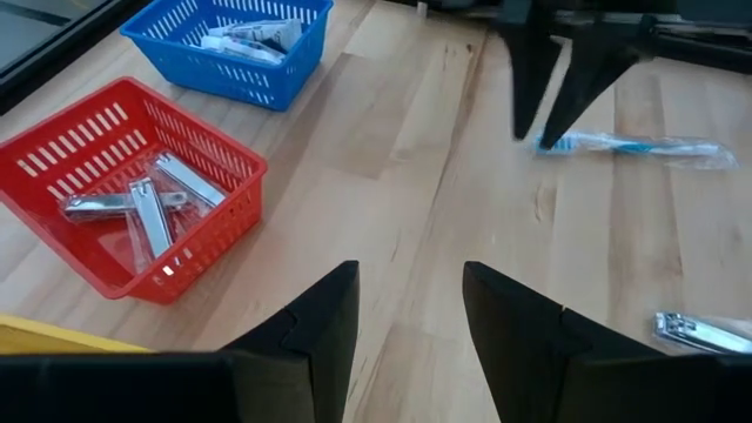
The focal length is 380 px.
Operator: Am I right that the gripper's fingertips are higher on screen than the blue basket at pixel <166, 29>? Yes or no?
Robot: No.
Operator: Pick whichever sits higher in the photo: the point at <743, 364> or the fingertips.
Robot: The fingertips.
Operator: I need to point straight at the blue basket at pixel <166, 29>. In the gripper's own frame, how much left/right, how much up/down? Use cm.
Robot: Left by 21.0 cm and up by 9.8 cm.
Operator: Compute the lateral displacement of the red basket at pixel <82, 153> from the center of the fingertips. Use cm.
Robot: Left by 22.8 cm.
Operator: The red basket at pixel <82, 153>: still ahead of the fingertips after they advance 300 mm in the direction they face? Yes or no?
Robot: No.
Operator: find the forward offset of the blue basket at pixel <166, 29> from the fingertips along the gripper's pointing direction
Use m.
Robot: 0.292 m.
